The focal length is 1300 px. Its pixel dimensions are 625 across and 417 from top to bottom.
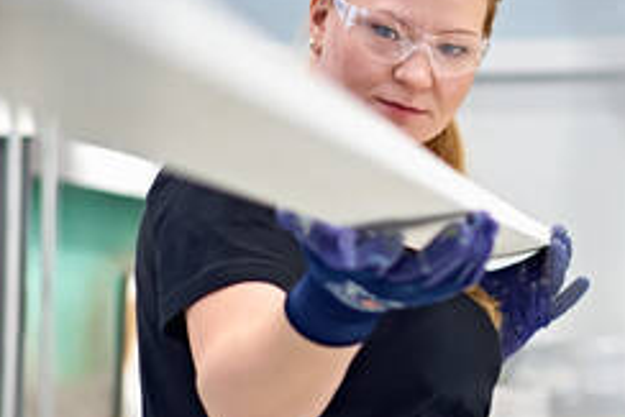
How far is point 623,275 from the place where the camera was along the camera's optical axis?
6.22 m

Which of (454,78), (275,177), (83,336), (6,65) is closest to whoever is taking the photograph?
(6,65)

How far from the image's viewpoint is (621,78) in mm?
1519

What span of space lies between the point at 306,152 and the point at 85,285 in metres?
6.25

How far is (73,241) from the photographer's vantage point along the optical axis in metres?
6.54

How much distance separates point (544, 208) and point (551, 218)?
31 cm

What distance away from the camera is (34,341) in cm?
565

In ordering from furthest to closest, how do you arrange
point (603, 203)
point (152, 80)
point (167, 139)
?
1. point (603, 203)
2. point (167, 139)
3. point (152, 80)

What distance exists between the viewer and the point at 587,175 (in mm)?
5982

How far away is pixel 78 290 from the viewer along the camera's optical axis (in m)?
6.53

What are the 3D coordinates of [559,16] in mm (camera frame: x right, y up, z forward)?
(1206, 933, 6402)

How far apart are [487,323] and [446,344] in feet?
0.31

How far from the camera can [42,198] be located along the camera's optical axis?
5.80 m

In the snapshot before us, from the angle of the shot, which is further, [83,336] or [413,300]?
[83,336]

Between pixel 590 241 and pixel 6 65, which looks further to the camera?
pixel 590 241

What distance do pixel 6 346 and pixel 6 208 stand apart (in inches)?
23.9

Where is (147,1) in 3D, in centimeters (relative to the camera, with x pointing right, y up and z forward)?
(-4, 5, 29)

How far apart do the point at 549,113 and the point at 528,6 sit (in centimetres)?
53

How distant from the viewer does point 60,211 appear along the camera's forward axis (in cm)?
645

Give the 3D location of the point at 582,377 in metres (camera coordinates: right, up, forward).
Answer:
(1.35, -0.85, 6.44)

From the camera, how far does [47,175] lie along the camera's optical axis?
18.7 feet

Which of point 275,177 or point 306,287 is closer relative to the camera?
point 275,177

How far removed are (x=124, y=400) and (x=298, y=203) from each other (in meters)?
6.16
